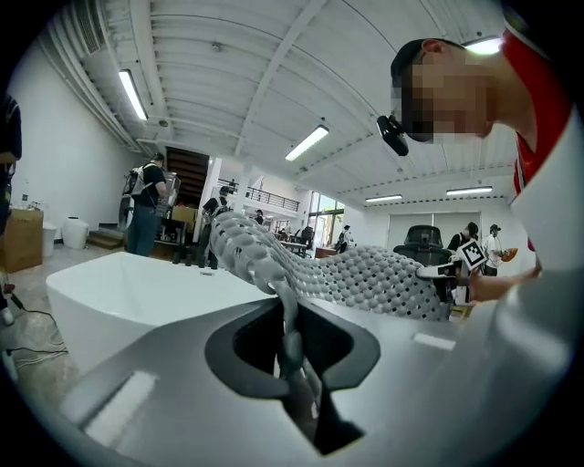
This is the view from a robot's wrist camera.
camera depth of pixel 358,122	2.21 m
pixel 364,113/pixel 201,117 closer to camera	Pixel 364,113
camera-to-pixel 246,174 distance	3.34 m
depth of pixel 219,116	2.59 m
